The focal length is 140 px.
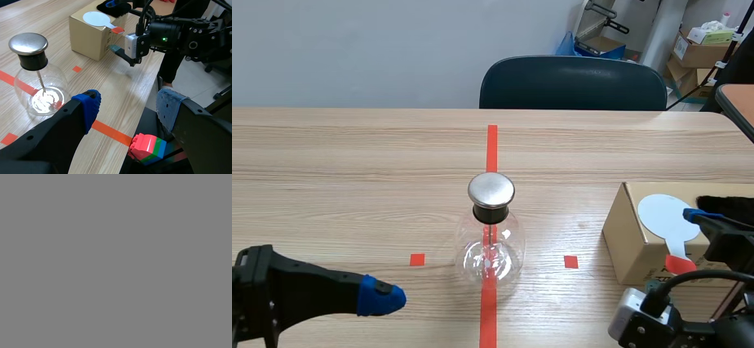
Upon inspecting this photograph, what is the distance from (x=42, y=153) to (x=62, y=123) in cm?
1.9

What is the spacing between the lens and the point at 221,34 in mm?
227

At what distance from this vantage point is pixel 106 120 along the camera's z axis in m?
0.309

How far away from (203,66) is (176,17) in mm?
1595

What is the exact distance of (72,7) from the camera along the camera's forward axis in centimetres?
56.5

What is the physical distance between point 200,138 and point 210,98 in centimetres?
149.0

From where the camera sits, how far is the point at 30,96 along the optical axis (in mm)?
234

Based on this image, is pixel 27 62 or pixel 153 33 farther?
pixel 153 33

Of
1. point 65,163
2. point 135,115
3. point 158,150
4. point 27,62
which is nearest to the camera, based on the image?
point 65,163

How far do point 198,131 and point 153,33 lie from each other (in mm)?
245

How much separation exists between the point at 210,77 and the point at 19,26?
66.42 inches

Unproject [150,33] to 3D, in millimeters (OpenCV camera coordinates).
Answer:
(67, -114, 289)

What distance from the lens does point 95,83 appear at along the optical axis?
14.30 inches

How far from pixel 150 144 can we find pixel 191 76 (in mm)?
1418

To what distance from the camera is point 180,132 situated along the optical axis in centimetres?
10.6

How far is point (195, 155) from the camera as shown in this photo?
9.1 cm

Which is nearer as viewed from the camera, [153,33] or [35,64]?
[35,64]

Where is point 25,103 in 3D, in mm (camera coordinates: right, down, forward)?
(-158, 23, 243)

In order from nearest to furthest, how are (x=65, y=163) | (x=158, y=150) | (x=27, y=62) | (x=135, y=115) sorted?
(x=65, y=163), (x=27, y=62), (x=158, y=150), (x=135, y=115)

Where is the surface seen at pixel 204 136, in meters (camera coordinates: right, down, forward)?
(0.051, 0.027, 0.082)

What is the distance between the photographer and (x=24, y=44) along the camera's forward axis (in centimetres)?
19.2

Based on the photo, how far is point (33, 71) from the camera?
219mm

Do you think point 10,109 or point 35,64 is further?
point 10,109
